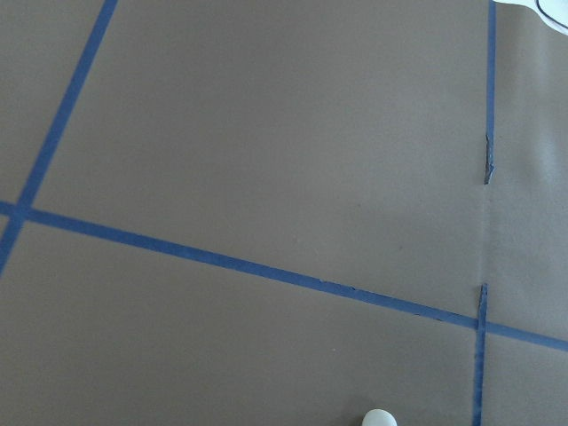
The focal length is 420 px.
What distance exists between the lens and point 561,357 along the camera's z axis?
1.353 ft

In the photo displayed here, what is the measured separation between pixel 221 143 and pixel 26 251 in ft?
0.550

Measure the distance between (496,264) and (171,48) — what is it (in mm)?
371

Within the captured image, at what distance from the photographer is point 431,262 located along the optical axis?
1.290ft

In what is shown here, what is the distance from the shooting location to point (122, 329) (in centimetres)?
29.5

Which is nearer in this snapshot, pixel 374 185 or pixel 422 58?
pixel 374 185

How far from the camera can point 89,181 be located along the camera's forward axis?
0.315m

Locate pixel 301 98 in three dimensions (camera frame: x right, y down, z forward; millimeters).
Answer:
(16, -115, 396)

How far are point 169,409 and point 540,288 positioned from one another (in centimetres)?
37.4

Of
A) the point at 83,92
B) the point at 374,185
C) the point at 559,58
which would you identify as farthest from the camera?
the point at 559,58

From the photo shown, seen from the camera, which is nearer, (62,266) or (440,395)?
(62,266)

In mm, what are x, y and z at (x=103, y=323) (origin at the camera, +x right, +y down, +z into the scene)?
(-126, 72, 292)

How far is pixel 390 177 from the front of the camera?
1.327 feet

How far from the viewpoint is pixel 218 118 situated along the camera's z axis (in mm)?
363

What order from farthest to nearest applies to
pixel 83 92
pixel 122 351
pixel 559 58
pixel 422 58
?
pixel 559 58 → pixel 422 58 → pixel 83 92 → pixel 122 351

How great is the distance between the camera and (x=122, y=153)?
0.329m

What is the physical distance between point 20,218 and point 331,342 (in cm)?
25.0

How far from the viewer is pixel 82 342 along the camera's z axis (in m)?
0.285

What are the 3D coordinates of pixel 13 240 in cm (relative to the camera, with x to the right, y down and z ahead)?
(-18.8, 1.3, 28.9)

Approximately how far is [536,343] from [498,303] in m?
0.056

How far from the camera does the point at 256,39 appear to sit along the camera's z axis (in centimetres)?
39.8

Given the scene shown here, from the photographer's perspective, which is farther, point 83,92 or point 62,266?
point 83,92

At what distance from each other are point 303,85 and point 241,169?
4.36 inches
